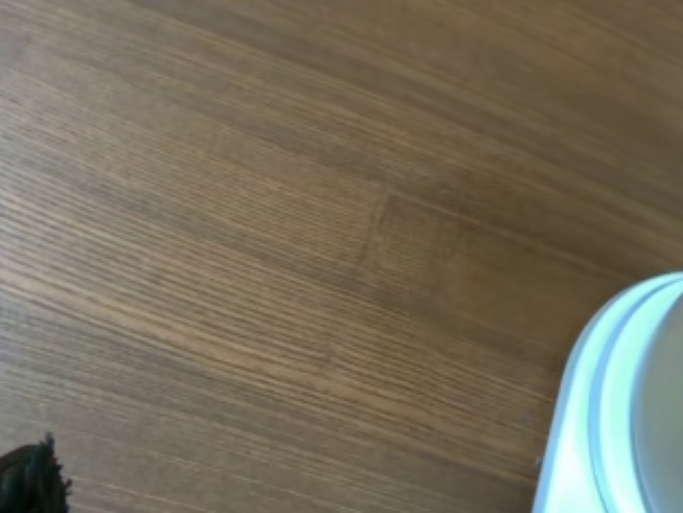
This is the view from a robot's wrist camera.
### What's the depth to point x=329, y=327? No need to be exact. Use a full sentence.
The camera's distance to point x=329, y=327 comes out to 304 mm.

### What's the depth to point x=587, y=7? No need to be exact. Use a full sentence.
The camera's distance to point x=587, y=7 comes out to 382 mm.

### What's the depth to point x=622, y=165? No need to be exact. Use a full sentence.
The camera's distance to point x=622, y=165 comes out to 360 mm.

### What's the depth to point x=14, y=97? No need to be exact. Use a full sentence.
The camera's distance to point x=14, y=97 comes out to 299 mm.

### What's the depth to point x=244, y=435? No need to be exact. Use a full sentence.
The camera's distance to point x=244, y=435 comes out to 286 mm.

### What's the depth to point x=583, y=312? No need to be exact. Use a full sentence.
The camera's distance to point x=583, y=312 comes out to 334 mm.

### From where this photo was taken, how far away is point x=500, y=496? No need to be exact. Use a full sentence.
The camera depth at point x=500, y=496 is 302 mm.

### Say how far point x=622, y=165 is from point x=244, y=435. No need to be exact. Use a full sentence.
Point x=622, y=165 and point x=244, y=435 are 232 mm apart.

